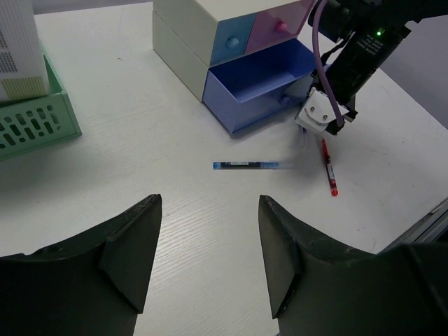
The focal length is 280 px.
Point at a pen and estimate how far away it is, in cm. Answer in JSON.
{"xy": [259, 164], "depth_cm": 45.8}
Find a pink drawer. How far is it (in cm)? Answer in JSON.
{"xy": [277, 24], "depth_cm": 46.8}
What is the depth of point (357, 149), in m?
0.529
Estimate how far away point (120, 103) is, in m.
0.472
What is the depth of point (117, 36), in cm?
55.6
